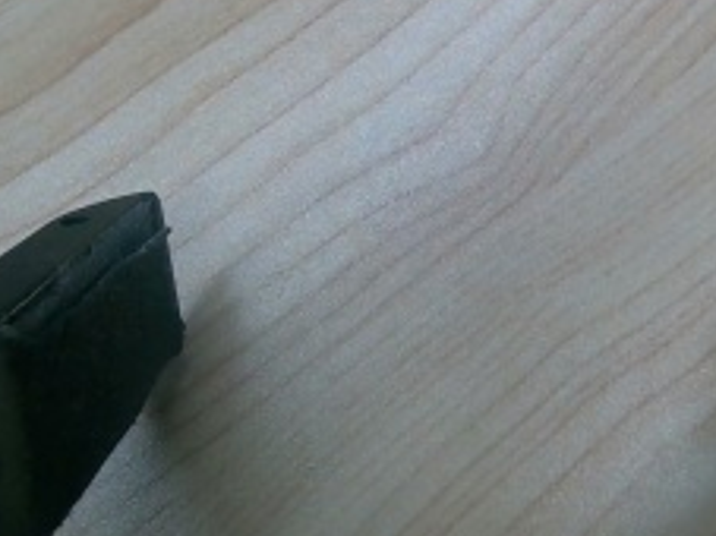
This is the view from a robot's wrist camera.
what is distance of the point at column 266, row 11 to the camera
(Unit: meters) 0.120 m
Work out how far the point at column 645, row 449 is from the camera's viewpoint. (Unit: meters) 0.088 m
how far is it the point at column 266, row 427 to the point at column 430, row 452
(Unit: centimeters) 2.2 cm
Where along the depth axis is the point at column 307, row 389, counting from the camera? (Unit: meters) 0.097 m
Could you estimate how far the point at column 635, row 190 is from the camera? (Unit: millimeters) 101 mm
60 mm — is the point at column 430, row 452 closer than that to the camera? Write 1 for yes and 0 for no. 0
